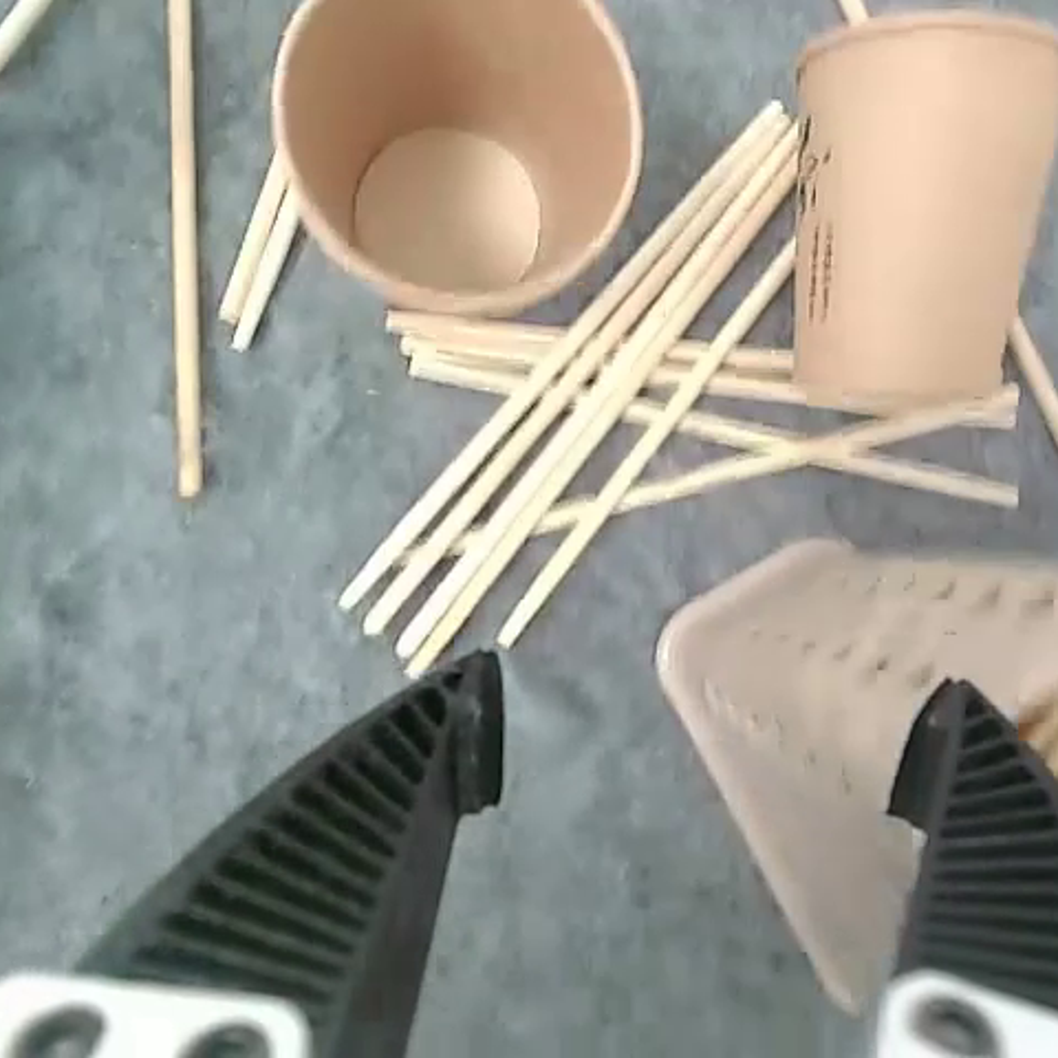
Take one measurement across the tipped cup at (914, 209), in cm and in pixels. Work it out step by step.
Actual size ≈ 5.8 cm
Opposite edges: (798, 208), (1038, 212)
Size in the image = sqrt((1038 - 798)^2 + (212 - 208)^2) = 240 px
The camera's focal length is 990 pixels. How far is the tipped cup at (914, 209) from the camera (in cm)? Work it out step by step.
Distance from the camera = focal length * actual size / size in the image = 990 * 5.8 / 240 = 23.9 cm
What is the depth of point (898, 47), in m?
0.231
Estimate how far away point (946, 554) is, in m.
0.316
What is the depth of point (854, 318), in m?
0.253
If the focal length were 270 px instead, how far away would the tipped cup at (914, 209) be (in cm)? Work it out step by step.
Distance from the camera = focal length * actual size / size in the image = 270 * 5.8 / 240 = 6.5 cm
